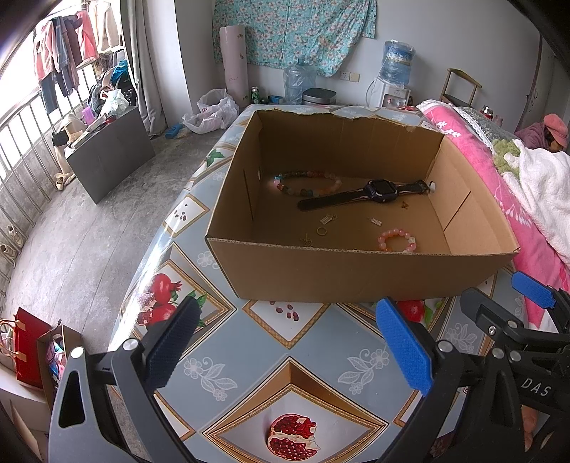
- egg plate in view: no
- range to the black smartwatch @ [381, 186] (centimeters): 31.1
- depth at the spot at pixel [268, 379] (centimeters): 18.3
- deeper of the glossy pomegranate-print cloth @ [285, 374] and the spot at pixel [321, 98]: spot at pixel [321, 98]
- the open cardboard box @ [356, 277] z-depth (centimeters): 16.7
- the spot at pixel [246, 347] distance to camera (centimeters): 20.3
